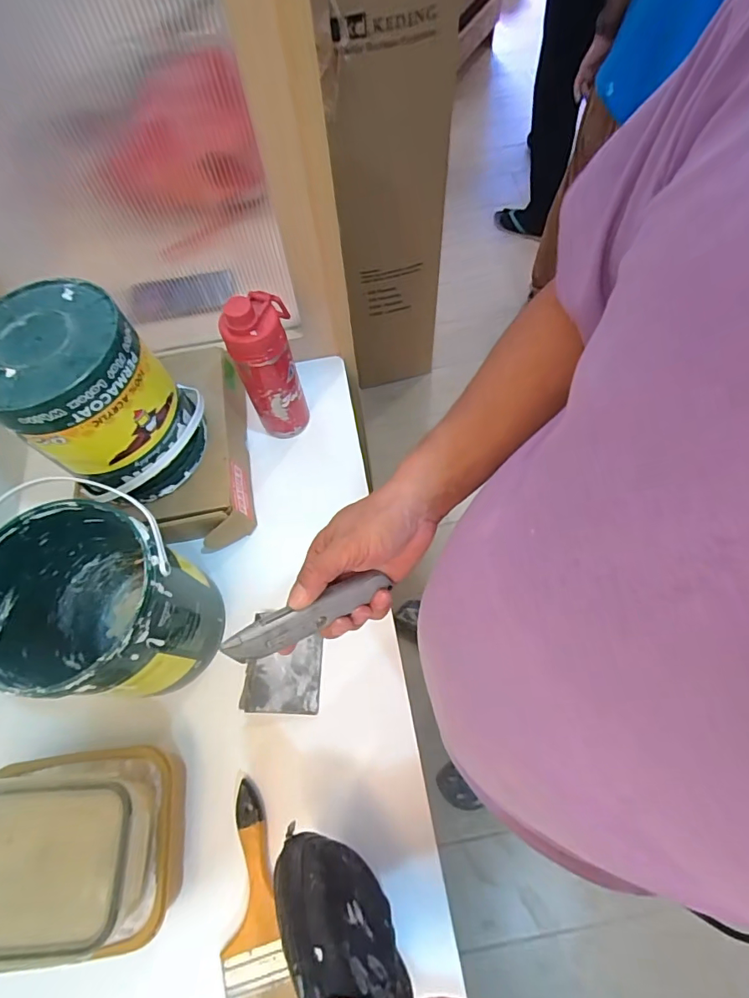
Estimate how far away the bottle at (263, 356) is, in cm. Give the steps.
Edge pixels: (250, 291), (280, 438)
Real size parallel to the image plane ≈ 19.5 cm
Size in pixels = √((280 − 250)² + (438 − 291)²) = 150 px
Focal length ≈ 470 px
Depth = focal length × real size ÷ size in pixels = 470 × 19.5 ÷ 150 = 61.1 cm
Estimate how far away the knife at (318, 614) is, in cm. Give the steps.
Edge pixels: (226, 656), (389, 579)
Real size parallel to the image plane ≈ 14.5 cm
Size in pixels = √((389 − 226)² + (656 − 579)²) = 180 px
Depth = focal length × real size ÷ size in pixels = 470 × 14.5 ÷ 180 = 37.9 cm
